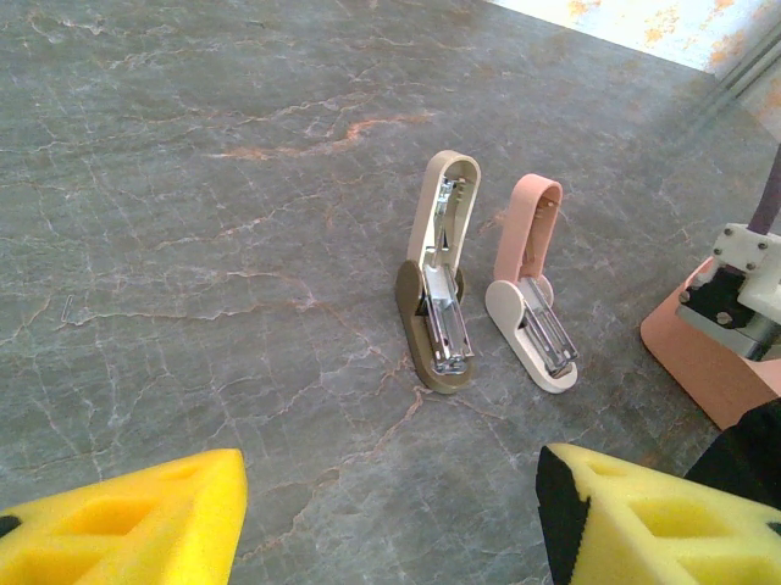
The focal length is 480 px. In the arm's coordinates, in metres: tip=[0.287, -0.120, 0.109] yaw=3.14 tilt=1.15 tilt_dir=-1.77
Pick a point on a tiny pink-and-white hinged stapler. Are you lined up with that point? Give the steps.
Tiny pink-and-white hinged stapler: at (527, 299)
Spot straight below the gripper: (284, 554)
Gap right in the image: about 0.110 m
Gap up in the image: about 0.124 m
Image right, in the arm's axes = (cos(yaw), sin(yaw)) = (cos(3.14), sin(3.14)) = (-1.000, 0.002)
Image up, in the arm's axes = (-sin(yaw), cos(yaw)) = (-0.002, -1.000)
Move = gap right * image right + gap up * image up = 0.110 * (-1.000, 0.002) + 0.124 * (-0.002, -1.000) = (-0.110, -0.124) m
New position = tip + move = (0.287, -0.120) + (-0.110, -0.124) = (0.177, -0.244) m
Length of the move = sqrt((-0.110)^2 + (-0.124)^2) = 0.166 m
Lined up (within 0.02 m)? 0.166 >= 0.02, so no
